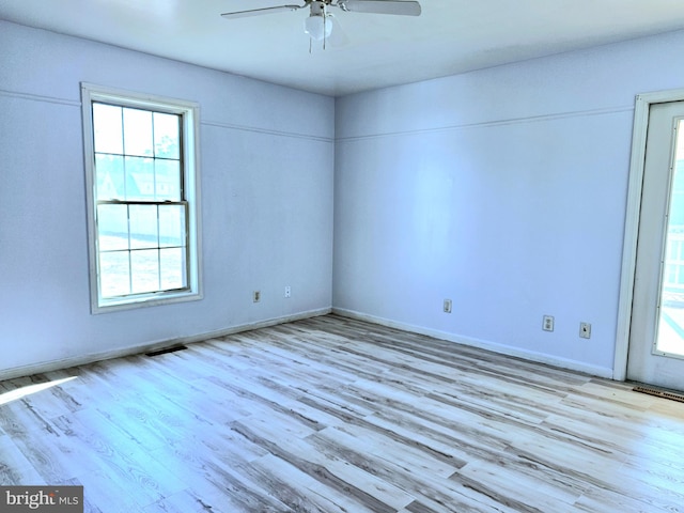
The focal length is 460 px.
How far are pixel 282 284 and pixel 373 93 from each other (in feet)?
7.78

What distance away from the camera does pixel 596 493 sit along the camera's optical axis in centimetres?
217

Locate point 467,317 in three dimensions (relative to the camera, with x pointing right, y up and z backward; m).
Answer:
(1.23, -0.60, -4.50)

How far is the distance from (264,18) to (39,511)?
9.97ft

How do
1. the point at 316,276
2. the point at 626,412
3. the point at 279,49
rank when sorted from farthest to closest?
the point at 316,276 → the point at 279,49 → the point at 626,412

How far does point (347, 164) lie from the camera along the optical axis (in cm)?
548

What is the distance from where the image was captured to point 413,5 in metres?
2.30

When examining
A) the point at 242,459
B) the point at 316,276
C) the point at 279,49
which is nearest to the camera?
the point at 242,459

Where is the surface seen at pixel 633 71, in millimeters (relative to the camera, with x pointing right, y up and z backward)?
(2179, 1388, -3447)

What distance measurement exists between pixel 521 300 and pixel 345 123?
285 cm

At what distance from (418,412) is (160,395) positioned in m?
1.78

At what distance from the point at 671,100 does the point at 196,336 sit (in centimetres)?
442

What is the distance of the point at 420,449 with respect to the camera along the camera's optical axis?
2.54 m

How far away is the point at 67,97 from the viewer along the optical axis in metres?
3.57

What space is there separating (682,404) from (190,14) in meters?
4.25

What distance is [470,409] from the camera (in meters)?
3.05

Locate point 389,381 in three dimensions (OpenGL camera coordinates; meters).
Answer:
(0.37, -0.96, -3.56)

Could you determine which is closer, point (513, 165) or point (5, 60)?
point (5, 60)

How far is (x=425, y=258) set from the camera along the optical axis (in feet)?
15.7

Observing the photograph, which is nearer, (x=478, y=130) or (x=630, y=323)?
(x=630, y=323)

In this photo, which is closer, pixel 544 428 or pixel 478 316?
pixel 544 428

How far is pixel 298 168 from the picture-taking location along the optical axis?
527cm

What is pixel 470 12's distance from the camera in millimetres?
2980
